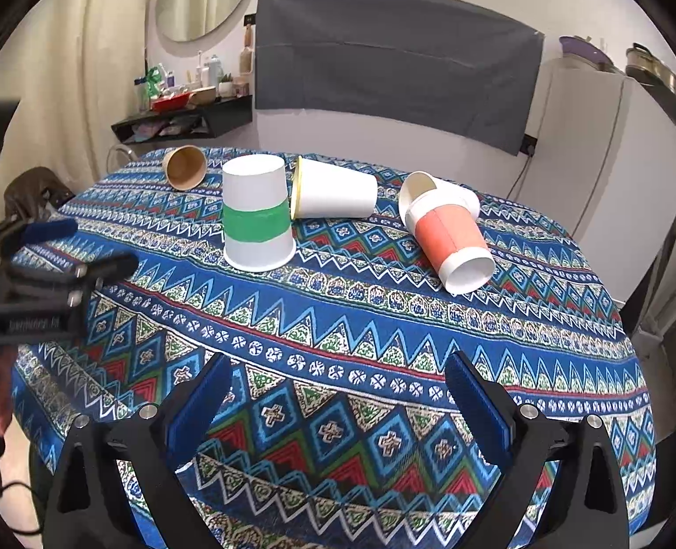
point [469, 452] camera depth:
0.14 m.
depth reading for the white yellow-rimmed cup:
0.28 m.
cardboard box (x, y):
Cardboard box not found.
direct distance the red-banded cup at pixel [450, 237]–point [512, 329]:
0.11 m.
